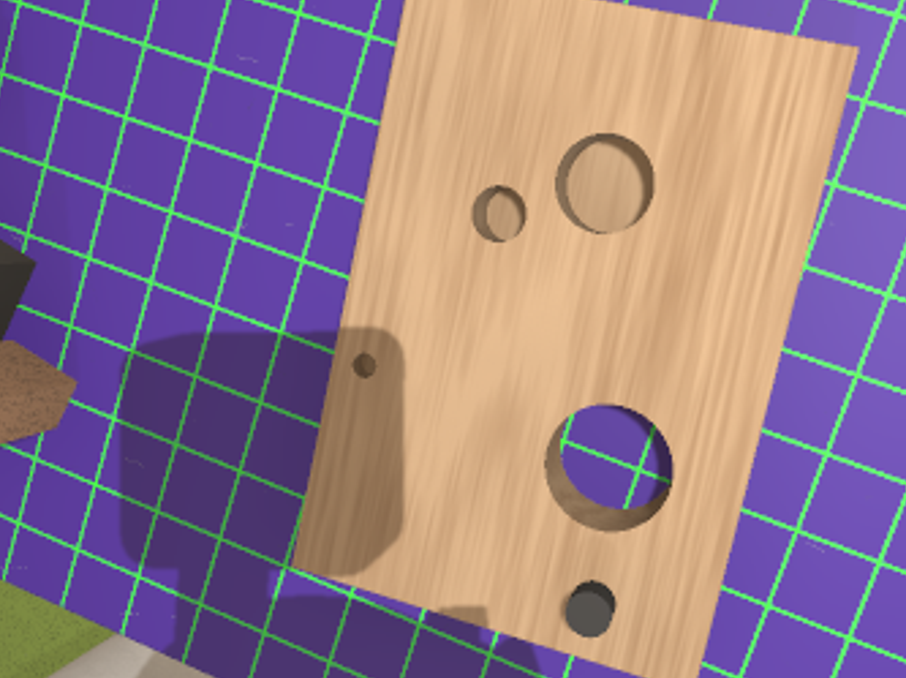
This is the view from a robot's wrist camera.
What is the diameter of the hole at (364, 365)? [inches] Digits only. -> 0.3
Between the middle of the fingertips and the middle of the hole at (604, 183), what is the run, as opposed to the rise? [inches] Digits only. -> 3.4
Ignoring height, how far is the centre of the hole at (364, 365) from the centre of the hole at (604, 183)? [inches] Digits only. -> 4.1
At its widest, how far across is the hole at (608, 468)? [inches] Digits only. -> 1.7
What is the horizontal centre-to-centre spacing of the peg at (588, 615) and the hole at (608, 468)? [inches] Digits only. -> 1.8
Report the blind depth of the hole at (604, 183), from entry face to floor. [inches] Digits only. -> 0.9
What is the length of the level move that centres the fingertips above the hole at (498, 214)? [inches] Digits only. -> 3.6
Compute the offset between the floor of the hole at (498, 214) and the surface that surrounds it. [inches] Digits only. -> 0.8
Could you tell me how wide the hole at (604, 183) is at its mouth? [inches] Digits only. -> 1.3
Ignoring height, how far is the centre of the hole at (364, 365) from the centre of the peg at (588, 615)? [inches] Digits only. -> 4.4
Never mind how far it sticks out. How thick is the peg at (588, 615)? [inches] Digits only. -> 0.6
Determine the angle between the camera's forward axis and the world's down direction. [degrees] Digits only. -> 18
